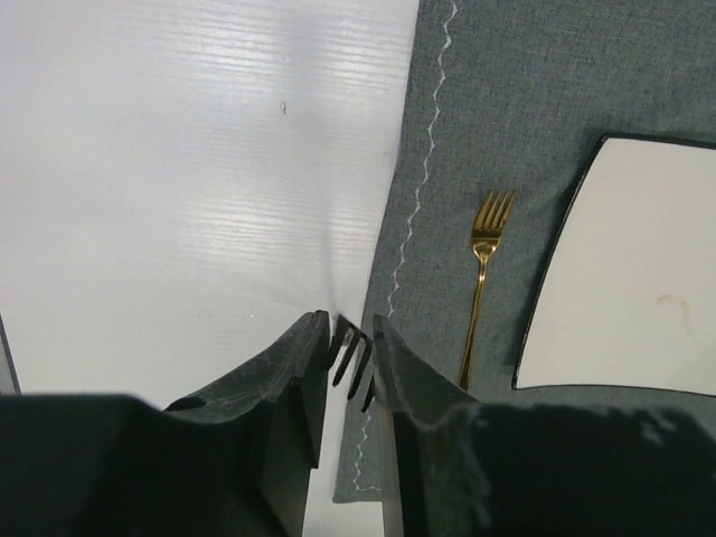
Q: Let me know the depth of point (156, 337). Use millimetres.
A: The distance from the camera to point (156, 337) is 336 millimetres.
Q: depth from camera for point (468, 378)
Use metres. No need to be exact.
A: In camera coordinates, point (468, 378) has a depth of 0.39 metres.
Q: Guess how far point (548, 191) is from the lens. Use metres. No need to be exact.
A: In this image, the depth of point (548, 191) is roughly 0.31 metres.
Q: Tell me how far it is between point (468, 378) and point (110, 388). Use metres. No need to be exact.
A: From point (468, 378) to point (110, 388) it is 0.30 metres.
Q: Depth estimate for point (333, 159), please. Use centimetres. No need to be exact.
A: Seen from the camera, point (333, 159) lies at a depth of 29 centimetres.
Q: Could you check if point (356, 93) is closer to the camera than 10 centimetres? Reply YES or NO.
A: NO.
